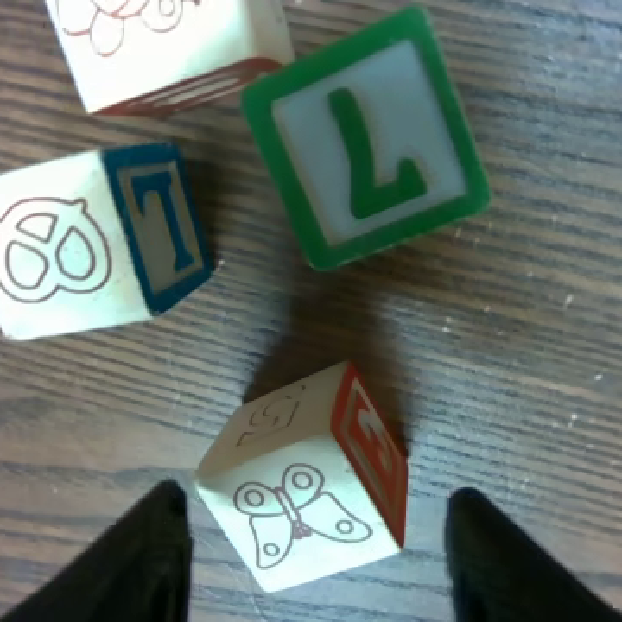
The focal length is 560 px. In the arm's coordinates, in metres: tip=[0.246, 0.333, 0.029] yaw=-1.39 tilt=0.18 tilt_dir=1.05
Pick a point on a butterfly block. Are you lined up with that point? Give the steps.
Butterfly block: at (301, 493)
Going straight down, the gripper lands at: (334, 496)
Offset right in the picture ≈ -0.006 m
Offset up in the picture ≈ 0.000 m
Picture right, in the arm's axes = (cos(yaw), sin(yaw)) = (cos(-1.39), sin(-1.39)) = (0.180, -0.984)
Picture up, in the arm's axes = (-sin(yaw), cos(yaw)) = (0.984, 0.180)
Move = offset right × picture right + offset up × picture up = -0.006 × (0.180, -0.984) + 0.000 × (0.984, 0.180) = (-0.001, 0.006) m
New position = tip + move = (0.246, 0.333) + (-0.001, 0.006) = (0.245, 0.339) m
Distance to move = √((-0.001)² + 0.006²) = 0.006 m
Lined up (within 0.02 m)? 0.006 < 0.02, so yes
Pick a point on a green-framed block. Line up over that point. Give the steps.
Green-framed block: at (363, 140)
Going straight down, the gripper lands at: (334, 496)
Offset right in the picture ≈ 0.004 m
Offset up in the picture ≈ 0.060 m
Picture right, in the arm's axes = (cos(yaw), sin(yaw)) = (cos(-1.39), sin(-1.39)) = (0.180, -0.984)
Picture up, in the arm's axes = (-sin(yaw), cos(yaw)) = (0.984, 0.180)
Move = offset right × picture right + offset up × picture up = 0.004 × (0.180, -0.984) + 0.060 × (0.984, 0.180) = (0.060, 0.007) m
New position = tip + move = (0.246, 0.333) + (0.060, 0.007) = (0.306, 0.340) m
Distance to move = √(0.060² + 0.007²) = 0.060 m
Lined up before moving (within 0.02 m)? 0.060 ≥ 0.02, so no
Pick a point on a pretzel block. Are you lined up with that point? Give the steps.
Pretzel block: at (59, 251)
Going straight down, the gripper lands at: (334, 496)
Offset right in the picture ≈ -0.047 m
Offset up in the picture ≈ 0.042 m
Picture right, in the arm's axes = (cos(yaw), sin(yaw)) = (cos(-1.39), sin(-1.39)) = (0.180, -0.984)
Picture up, in the arm's axes = (-sin(yaw), cos(yaw)) = (0.984, 0.180)
Move = offset right × picture right + offset up × picture up = -0.047 × (0.180, -0.984) + 0.042 × (0.984, 0.180) = (0.033, 0.054) m
New position = tip + move = (0.246, 0.333) + (0.033, 0.054) = (0.279, 0.387) m
Distance to move = √(0.033² + 0.054²) = 0.063 m
Lined up (within 0.02 m)? 0.063 ≥ 0.02, so no
